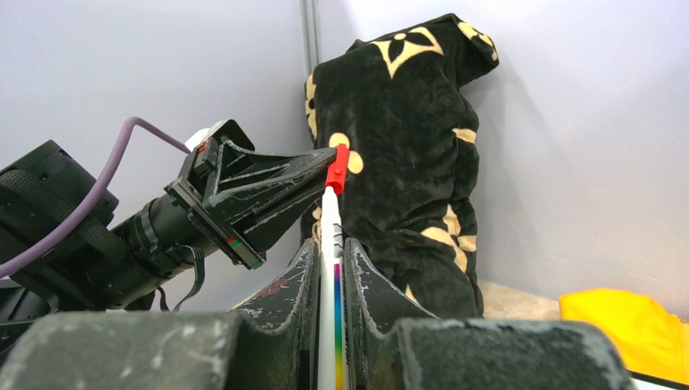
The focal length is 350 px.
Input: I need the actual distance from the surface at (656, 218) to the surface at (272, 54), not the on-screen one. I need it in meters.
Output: I get 0.802 m.
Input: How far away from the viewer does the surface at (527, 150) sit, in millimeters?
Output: About 683 mm.
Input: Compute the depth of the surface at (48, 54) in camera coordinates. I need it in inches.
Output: Roughly 19.1 in.
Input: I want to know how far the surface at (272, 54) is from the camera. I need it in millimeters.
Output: The surface at (272, 54) sits about 788 mm away.
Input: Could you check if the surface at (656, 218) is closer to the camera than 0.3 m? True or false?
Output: False
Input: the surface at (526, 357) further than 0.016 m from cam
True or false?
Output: True
